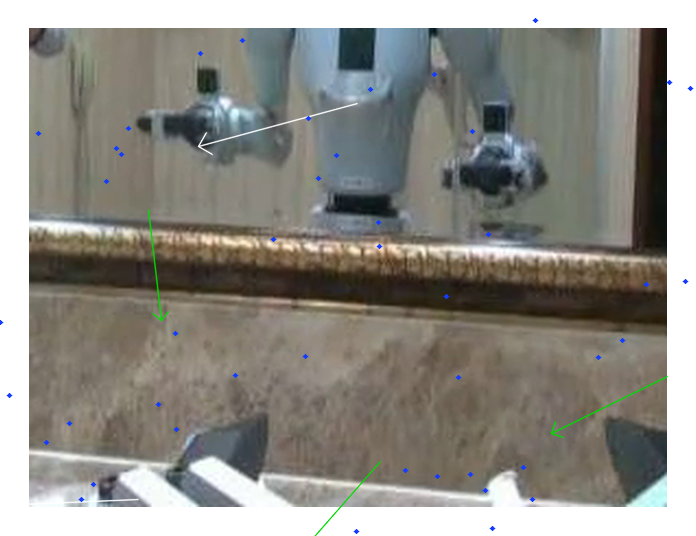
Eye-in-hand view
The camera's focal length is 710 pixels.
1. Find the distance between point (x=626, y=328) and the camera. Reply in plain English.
The camera is 63 cm from point (x=626, y=328).
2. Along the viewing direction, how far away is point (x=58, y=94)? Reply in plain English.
That's 263 cm.
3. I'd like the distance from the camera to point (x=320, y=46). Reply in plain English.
146 cm or so.
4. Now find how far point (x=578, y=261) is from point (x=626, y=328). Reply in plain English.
It comes to 7 cm.
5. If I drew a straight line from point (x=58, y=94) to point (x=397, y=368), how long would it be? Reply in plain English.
232 cm
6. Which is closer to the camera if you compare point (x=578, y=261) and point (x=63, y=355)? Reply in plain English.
It's point (x=578, y=261).
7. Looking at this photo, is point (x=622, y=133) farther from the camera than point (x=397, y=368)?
yes
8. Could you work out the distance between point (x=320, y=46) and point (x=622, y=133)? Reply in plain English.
Close to 108 cm.
